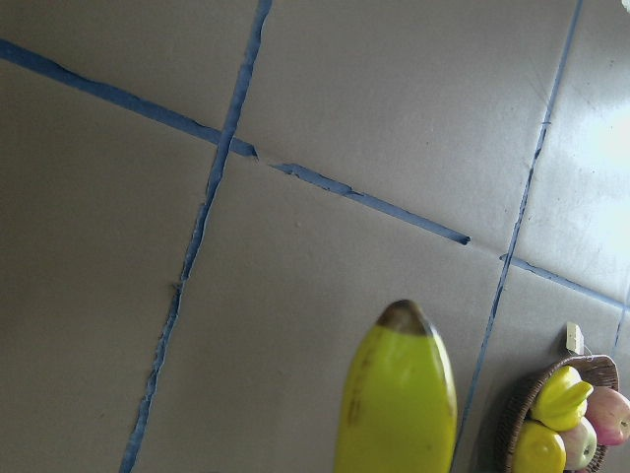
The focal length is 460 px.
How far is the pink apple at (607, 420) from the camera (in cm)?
65.4
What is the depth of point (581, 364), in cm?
65.7
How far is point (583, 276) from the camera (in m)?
0.694
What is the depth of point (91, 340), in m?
0.297
